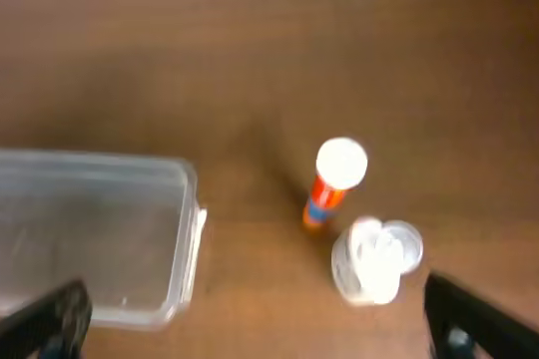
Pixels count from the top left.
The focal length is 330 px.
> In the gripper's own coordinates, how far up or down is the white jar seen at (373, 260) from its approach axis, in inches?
3 in down
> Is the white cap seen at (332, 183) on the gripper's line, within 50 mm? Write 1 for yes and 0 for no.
0
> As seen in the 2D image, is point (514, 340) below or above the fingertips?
Below
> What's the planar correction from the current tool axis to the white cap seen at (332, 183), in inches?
2 in right, 1 in down
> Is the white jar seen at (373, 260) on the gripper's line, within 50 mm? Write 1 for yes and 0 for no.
0
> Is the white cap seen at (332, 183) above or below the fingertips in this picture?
Above
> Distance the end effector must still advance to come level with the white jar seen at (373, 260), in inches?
About 4 in
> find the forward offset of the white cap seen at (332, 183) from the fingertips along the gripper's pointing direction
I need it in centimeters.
About 13 cm
